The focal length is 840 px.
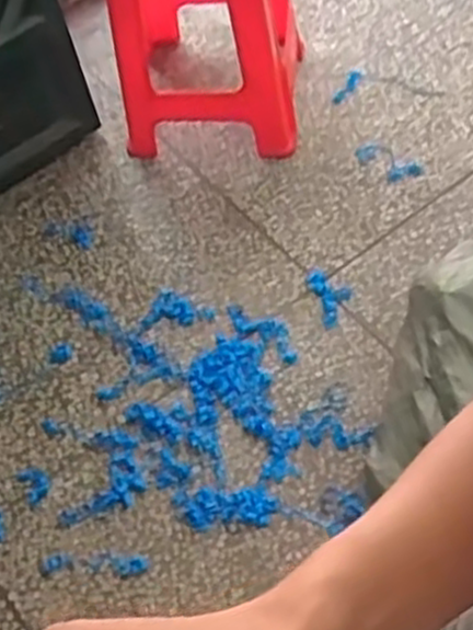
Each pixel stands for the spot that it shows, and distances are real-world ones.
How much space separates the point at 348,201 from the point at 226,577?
78.4 centimetres

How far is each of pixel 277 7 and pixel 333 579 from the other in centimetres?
165.1

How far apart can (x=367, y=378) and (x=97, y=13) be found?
1.101m

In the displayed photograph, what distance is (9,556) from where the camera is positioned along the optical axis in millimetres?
1337

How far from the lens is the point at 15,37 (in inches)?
62.36

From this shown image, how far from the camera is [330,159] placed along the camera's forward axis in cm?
175.0

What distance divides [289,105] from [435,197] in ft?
1.191

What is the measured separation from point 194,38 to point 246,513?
3.742ft

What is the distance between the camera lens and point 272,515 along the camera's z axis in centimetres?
133.6

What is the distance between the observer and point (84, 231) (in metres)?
1.668

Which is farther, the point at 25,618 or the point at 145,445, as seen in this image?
the point at 145,445

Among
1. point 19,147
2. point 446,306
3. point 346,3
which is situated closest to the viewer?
point 446,306

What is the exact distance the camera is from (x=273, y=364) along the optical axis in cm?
148.0

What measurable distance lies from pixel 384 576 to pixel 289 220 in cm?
140.0

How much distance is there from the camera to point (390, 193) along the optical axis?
5.536ft

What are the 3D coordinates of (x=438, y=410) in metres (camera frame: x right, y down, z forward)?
(0.300, 0.142, 1.218)

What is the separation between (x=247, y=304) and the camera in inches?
61.22

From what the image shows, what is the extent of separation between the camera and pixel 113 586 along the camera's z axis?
1.295 metres

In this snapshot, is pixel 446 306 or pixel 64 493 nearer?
pixel 446 306

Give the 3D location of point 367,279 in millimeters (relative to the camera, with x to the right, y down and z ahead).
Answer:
(245, -62, 1567)

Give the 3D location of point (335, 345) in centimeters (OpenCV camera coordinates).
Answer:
(17.9, 5.8, 150.3)

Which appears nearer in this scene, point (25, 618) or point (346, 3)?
point (25, 618)

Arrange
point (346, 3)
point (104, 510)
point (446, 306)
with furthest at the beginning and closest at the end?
1. point (346, 3)
2. point (104, 510)
3. point (446, 306)
